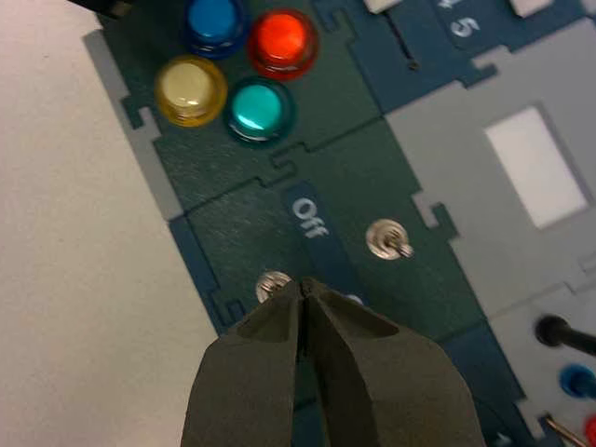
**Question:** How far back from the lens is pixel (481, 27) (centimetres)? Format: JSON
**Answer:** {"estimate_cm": 18.1}

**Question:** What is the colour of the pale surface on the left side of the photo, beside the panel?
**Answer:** Beige or cream.

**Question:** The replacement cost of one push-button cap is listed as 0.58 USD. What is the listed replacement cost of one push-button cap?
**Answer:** The listed replacement cost of one push-button cap is 0.58 USD.

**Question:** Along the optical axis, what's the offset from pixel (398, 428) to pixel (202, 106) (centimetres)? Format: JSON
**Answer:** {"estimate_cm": 10.4}

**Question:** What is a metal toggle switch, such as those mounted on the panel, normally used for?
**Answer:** A toggle switch is normally used to turn an electrical circuit or function on or off.

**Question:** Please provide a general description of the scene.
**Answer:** The photo looks down on a control board made of interlocking panels, which carries round buttons, metal switches and printed labels. The board rests on a plain, light surface. A dark gripper extends into the view from the bottom edge.

